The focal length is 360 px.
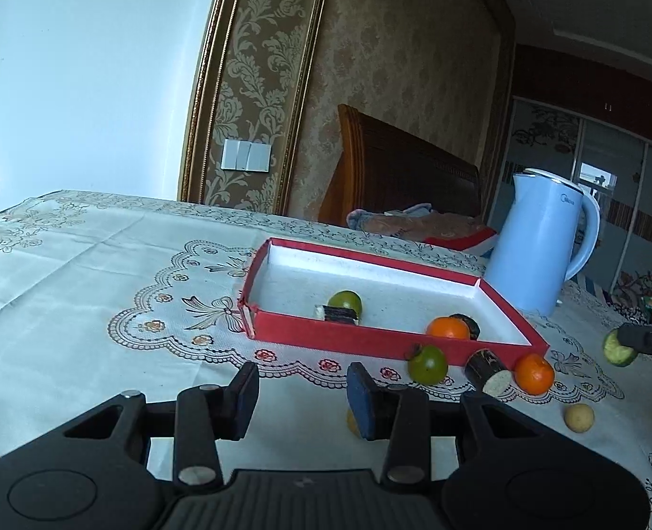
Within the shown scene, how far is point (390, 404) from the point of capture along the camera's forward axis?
102 mm

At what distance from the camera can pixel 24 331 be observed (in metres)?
0.21

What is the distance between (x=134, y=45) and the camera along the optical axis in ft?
2.27

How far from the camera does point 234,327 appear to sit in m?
0.30

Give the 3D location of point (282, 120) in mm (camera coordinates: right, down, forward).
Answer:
(-134, -472, 1088)

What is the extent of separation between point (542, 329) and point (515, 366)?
0.593ft

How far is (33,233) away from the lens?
38.6cm

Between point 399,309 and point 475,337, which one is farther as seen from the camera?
point 399,309

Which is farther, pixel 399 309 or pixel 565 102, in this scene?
pixel 565 102

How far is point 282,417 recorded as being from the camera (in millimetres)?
214

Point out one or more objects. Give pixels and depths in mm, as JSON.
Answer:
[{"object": "dark roll slice", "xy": [339, 312], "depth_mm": 300}]

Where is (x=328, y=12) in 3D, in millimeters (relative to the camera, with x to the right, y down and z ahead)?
(26, -951, 1097)

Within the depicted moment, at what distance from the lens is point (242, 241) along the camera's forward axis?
0.53m

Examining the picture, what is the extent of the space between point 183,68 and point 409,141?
1.20 m

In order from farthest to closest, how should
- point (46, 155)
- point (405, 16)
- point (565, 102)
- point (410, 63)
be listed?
point (565, 102), point (410, 63), point (405, 16), point (46, 155)

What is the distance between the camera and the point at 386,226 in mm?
1268

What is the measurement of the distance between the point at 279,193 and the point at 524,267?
860 millimetres

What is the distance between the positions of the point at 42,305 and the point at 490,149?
3.28m
